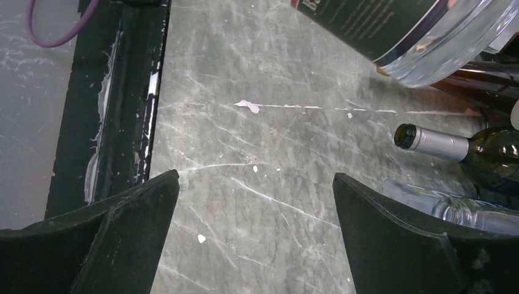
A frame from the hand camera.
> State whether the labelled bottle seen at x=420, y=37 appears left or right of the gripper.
Right
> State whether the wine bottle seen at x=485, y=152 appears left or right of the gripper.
Right
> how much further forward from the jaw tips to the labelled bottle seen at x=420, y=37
0.072 meters
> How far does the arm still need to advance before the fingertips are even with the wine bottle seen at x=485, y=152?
0.093 meters
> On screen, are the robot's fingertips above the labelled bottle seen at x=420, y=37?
No
